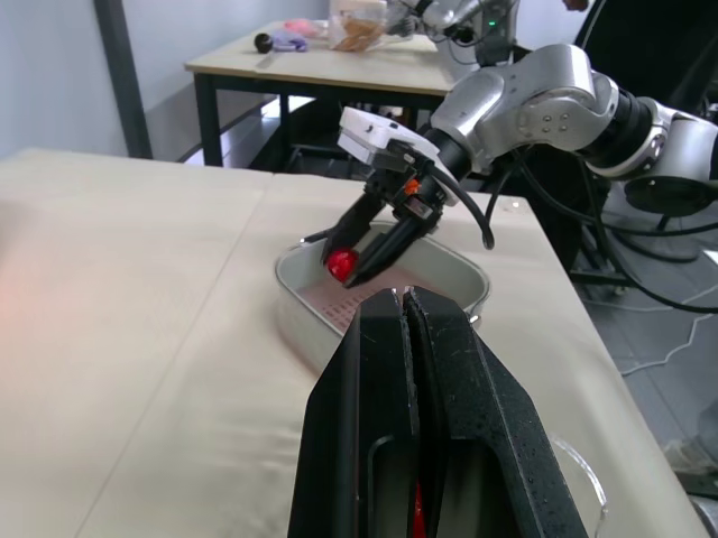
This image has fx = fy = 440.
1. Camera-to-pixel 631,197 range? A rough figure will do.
34cm.
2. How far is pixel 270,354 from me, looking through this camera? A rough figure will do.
39cm.
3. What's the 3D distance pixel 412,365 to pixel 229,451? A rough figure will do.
29cm.
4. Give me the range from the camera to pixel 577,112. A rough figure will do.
30cm.
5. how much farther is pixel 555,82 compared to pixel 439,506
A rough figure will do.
23cm.
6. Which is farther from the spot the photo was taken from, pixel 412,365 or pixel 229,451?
Pixel 229,451.
